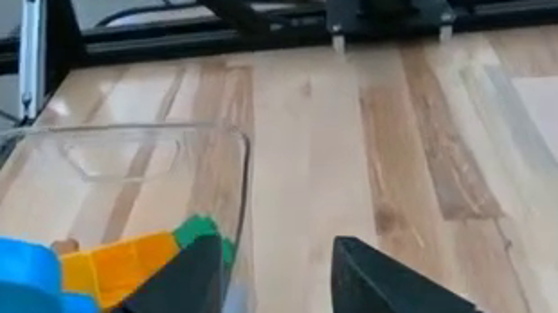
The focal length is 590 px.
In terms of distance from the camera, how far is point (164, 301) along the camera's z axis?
2.96 inches

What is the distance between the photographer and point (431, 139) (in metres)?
0.476

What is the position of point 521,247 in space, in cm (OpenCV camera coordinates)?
(14.7, 5.6, 37.0)

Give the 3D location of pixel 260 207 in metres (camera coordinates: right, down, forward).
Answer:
(-0.015, 0.038, 0.427)

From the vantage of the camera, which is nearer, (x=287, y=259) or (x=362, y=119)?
(x=287, y=259)

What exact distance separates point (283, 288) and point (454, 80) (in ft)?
0.952

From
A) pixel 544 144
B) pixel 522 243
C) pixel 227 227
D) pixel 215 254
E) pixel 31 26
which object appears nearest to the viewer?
pixel 215 254

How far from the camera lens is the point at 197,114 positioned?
0.553 meters

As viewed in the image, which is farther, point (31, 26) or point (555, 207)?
point (31, 26)

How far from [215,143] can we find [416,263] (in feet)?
0.694

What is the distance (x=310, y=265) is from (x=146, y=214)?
0.136m

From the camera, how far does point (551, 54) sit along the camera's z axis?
1.874 feet

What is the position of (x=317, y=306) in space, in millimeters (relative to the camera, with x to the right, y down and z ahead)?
(22, 88, 345)

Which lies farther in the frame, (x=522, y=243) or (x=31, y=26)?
(x=31, y=26)

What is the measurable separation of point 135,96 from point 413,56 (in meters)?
0.285

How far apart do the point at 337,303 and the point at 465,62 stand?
1.692ft

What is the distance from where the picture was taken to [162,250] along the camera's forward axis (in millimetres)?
332

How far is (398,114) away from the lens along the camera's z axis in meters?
0.513

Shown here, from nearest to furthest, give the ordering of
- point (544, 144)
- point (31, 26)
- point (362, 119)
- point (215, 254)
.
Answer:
point (215, 254)
point (544, 144)
point (362, 119)
point (31, 26)

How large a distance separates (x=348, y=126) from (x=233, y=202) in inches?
5.15

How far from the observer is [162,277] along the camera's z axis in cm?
8.3

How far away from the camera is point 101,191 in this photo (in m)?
0.464

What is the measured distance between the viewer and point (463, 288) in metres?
0.347
